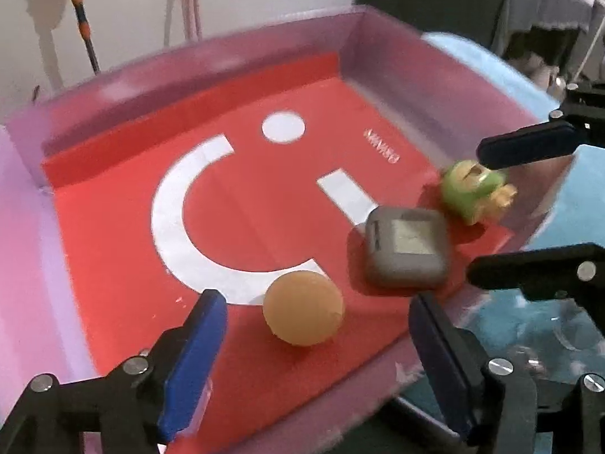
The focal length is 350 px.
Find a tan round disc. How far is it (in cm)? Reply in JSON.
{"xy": [301, 306], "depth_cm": 15.5}
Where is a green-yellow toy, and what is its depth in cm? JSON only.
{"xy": [475, 193], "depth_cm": 19.3}
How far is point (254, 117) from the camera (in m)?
0.258
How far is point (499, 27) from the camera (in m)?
0.898
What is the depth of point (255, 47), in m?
0.242
